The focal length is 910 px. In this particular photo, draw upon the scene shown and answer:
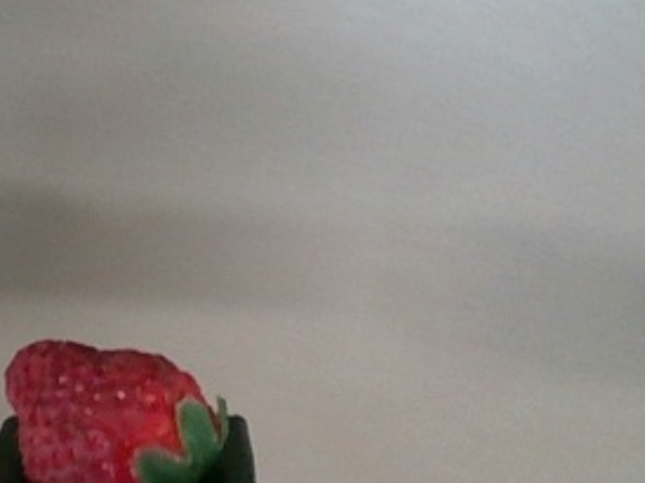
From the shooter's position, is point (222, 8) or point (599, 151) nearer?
point (222, 8)

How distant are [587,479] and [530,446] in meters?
0.022

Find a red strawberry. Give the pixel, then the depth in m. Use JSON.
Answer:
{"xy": [102, 439], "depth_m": 0.135}

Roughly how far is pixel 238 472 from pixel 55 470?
2.8 centimetres

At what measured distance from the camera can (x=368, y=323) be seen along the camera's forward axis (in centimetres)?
29.0

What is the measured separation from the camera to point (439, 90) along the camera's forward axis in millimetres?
265

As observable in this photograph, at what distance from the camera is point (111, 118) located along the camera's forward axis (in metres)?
0.259

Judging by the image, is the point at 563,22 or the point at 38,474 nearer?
the point at 38,474

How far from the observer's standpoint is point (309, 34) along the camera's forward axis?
0.256 meters

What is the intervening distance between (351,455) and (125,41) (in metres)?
0.150

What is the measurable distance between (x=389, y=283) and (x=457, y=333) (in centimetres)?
2.7

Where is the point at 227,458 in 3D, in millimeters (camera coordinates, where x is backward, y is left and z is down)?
(-147, 15, 34)

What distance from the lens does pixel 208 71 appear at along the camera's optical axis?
257 mm

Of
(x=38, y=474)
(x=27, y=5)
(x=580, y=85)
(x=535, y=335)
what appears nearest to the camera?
(x=38, y=474)

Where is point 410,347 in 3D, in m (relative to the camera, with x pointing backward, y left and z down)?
(-0.294, -0.026, 0.032)

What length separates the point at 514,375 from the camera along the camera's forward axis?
0.300 meters

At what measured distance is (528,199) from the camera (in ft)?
0.917

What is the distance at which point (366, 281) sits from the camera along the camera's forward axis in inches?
11.21
